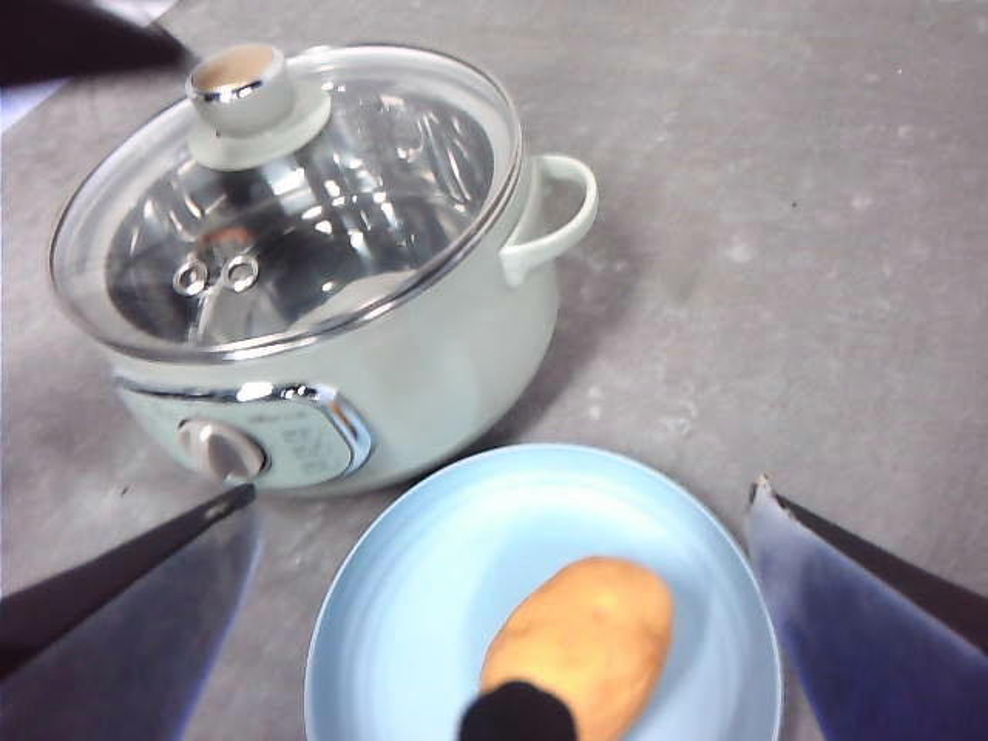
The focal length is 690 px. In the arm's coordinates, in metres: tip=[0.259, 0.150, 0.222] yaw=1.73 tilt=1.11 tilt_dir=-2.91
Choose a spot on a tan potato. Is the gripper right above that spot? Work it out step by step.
Tan potato: pixel (588, 639)
Going straight down, the gripper lands at: (565, 732)
Offset right in the image ≈ 0.011 m
Offset up in the image ≈ 0.030 m
Image right, in the arm's axes = (cos(yaw), sin(yaw)) = (cos(1.73), sin(1.73)) = (-0.159, 0.987)
Image up, in the arm's axes = (-sin(yaw), cos(yaw)) = (-0.987, -0.159)
Move = offset right · image right + offset up · image up = 0.011 · (-0.159, 0.987) + 0.030 · (-0.987, -0.159) = (-0.031, 0.006) m
Target = tip + move = (0.259, 0.150) + (-0.031, 0.006) = (0.228, 0.156) m
Distance to move = √((-0.031)² + 0.006²) = 0.032 m
Lined up (within 0.02 m)? 0.032 ≥ 0.02, so no
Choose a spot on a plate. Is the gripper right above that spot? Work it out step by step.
Plate: pixel (437, 575)
Going straight down, the gripper lands at: (565, 732)
Offset right in the image ≈ -0.062 m
Offset up in the image ≈ 0.085 m
Image right, in the arm's axes = (cos(yaw), sin(yaw)) = (cos(1.73), sin(1.73)) = (-0.159, 0.987)
Image up, in the arm's axes = (-sin(yaw), cos(yaw)) = (-0.987, -0.159)
Move = offset right · image right + offset up · image up = -0.062 · (-0.159, 0.987) + 0.085 · (-0.987, -0.159) = (-0.074, -0.075) m
Target = tip + move = (0.259, 0.150) + (-0.074, -0.075) = (0.185, 0.075) m
Distance to move = √((-0.074)² + (-0.075)²) = 0.105 m
Lined up (within 0.02 m)? 0.105 ≥ 0.02, so no
